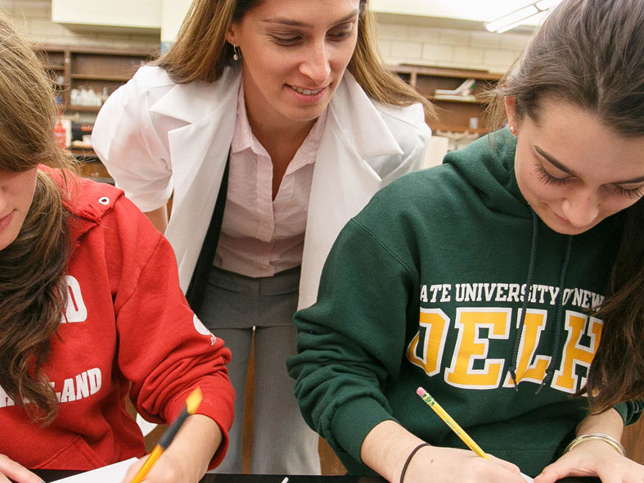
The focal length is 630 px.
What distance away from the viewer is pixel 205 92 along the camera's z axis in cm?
126

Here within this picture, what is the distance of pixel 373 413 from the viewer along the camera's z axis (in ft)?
2.72

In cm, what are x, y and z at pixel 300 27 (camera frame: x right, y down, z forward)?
(-4, -36, 107)

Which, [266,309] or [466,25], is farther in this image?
[466,25]

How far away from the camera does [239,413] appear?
1.31 meters

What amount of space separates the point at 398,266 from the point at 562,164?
258 mm

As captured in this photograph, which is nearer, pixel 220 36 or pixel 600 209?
pixel 600 209

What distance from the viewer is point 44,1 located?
6.42 metres

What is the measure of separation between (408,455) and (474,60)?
665cm

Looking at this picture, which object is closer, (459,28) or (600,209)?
(600,209)

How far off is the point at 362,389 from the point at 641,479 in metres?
0.34

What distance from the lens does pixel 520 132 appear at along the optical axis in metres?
0.86

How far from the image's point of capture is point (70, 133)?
17.4 feet

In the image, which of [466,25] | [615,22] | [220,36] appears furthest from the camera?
[466,25]

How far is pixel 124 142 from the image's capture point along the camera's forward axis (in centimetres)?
130

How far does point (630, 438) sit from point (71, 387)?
1816mm

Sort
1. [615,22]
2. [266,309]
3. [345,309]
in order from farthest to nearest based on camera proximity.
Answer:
[266,309]
[345,309]
[615,22]

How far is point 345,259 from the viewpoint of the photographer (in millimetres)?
934

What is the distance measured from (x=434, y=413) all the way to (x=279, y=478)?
1.10ft

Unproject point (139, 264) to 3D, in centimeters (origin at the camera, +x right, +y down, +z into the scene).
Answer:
(-26, 3, 88)

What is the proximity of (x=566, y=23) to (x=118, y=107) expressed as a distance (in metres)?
0.87

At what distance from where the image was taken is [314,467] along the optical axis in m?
1.42

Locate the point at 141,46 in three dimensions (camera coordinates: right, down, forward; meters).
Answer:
(-1.95, -2.10, 6.66)
